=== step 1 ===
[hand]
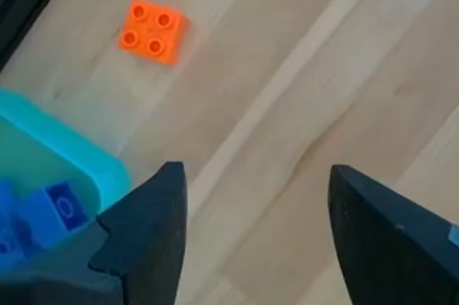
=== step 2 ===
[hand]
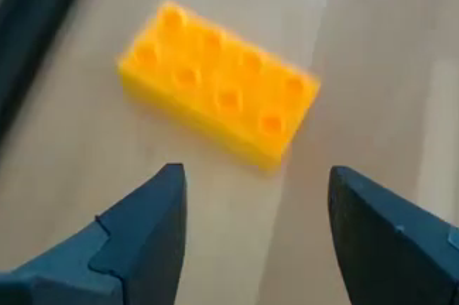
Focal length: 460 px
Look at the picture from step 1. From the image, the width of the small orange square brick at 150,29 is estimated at 3.5 cm.
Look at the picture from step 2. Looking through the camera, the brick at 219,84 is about 16.4 cm away.
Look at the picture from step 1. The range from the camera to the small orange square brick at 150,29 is 27.2 cm.
